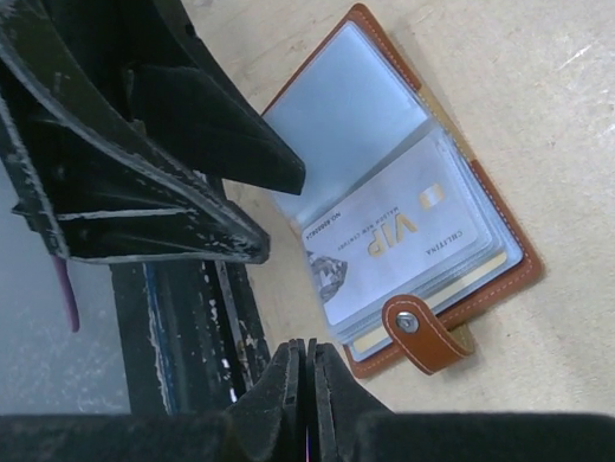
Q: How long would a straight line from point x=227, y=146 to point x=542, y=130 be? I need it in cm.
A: They're about 13.5 cm apart.
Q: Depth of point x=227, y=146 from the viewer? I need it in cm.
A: Somewhere near 23.4 cm.
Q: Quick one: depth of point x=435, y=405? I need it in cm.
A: 22.5 cm, roughly.
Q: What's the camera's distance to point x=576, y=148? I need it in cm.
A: Depth: 19.9 cm.
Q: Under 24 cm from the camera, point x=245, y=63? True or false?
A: False
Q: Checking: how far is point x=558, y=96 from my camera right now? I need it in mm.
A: Depth: 206 mm.
